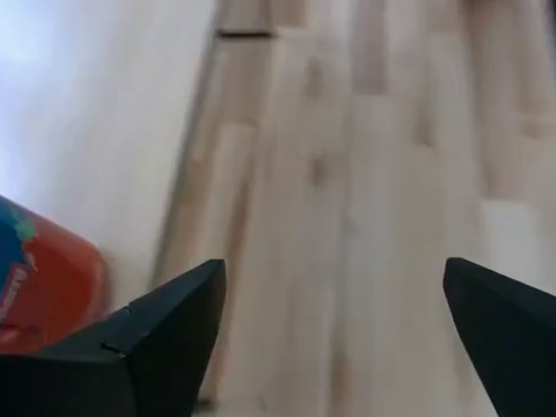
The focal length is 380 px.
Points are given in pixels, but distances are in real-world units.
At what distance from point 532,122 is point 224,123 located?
323mm

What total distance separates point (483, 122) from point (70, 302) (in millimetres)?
387

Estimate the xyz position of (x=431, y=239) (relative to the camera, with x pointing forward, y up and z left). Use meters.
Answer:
(0.333, -0.028, -0.141)

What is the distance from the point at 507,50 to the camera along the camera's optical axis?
40.3 cm

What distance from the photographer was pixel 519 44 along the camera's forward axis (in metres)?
0.404

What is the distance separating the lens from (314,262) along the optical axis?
34.2 cm

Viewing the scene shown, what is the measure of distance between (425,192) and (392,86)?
133 millimetres

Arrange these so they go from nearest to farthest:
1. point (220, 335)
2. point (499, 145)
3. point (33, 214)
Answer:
point (33, 214), point (220, 335), point (499, 145)

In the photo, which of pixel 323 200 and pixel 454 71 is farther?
pixel 454 71

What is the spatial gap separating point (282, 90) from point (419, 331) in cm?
28.9

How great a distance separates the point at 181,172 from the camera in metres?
0.230

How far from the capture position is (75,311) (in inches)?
6.76

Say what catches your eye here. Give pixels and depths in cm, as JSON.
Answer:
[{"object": "red can", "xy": [1, 289], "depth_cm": 13.4}]

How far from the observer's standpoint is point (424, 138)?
37.5 centimetres

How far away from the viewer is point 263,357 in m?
0.316

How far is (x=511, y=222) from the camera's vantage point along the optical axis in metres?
0.327

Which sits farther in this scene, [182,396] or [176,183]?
[176,183]

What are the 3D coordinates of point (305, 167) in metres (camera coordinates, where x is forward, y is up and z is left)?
(0.382, 0.042, -0.028)
